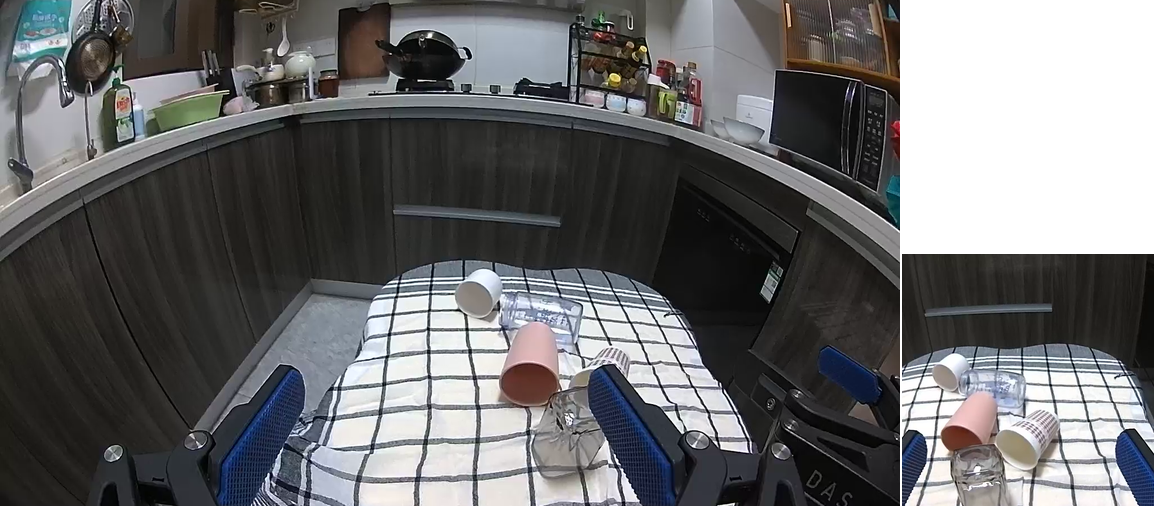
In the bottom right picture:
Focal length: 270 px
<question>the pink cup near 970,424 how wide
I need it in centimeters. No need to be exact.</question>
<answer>Approx. 7 centimeters</answer>
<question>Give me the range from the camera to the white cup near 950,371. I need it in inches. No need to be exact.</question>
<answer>Approx. 22 inches</answer>
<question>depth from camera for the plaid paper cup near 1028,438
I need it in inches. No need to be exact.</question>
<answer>Approx. 14 inches</answer>
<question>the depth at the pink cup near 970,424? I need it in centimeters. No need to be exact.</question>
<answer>Approx. 39 centimeters</answer>
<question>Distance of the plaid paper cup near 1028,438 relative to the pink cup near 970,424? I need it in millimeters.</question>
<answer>Approx. 93 millimeters</answer>
